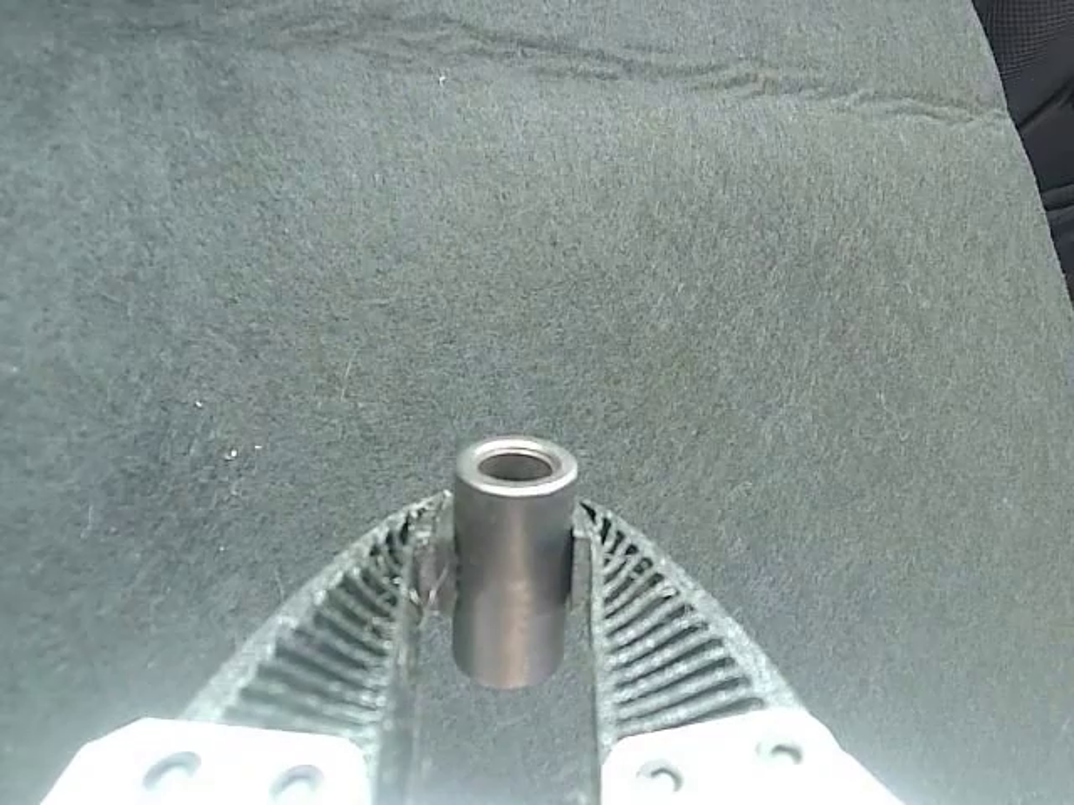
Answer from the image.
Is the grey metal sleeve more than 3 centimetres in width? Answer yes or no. no
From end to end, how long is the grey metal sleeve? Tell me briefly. close to 4.2 centimetres
